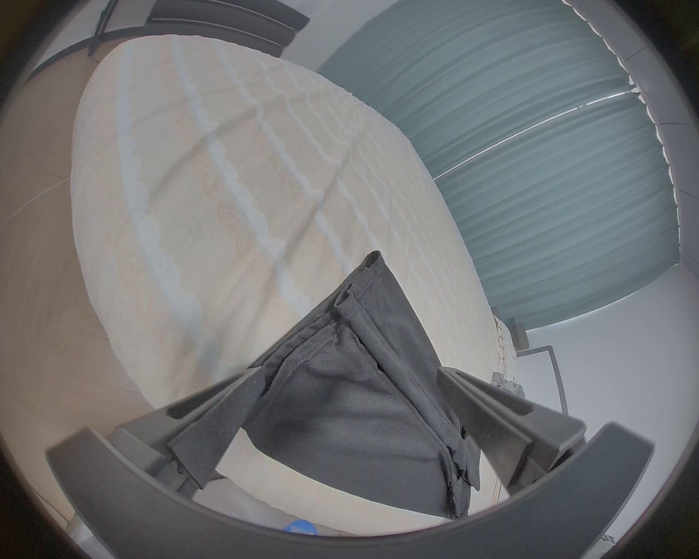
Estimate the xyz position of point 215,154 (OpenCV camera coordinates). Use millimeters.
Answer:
(-115, -108, 123)

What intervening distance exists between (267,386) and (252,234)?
0.365ft

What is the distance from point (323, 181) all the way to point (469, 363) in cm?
54.9

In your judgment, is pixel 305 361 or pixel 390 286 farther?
pixel 390 286

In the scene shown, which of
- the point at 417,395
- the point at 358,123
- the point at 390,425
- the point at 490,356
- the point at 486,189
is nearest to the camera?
the point at 390,425

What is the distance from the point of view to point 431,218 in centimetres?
57.6

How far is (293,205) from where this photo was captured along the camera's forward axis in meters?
0.17

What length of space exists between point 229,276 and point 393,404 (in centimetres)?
19.6

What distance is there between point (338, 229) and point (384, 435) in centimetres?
22.7

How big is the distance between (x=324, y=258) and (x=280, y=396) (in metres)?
0.13

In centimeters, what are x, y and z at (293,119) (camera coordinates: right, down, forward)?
(-8.0, -23.3, 21.6)

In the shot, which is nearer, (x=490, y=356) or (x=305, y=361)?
(x=305, y=361)

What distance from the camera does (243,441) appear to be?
9.0 centimetres

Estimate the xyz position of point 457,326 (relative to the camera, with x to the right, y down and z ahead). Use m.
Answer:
(0.270, 0.118, 0.427)

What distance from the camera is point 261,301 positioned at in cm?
12.6

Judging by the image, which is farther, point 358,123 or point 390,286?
point 358,123

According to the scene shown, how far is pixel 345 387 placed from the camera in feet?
0.49

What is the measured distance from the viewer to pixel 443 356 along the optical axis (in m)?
0.32

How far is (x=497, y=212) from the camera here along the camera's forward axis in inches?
48.53

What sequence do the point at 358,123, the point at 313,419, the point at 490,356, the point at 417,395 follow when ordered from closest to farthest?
the point at 313,419
the point at 417,395
the point at 358,123
the point at 490,356

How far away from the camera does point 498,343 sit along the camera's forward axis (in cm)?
111.7

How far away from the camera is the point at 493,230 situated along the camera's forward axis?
1.31m

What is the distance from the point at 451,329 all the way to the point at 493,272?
1517mm
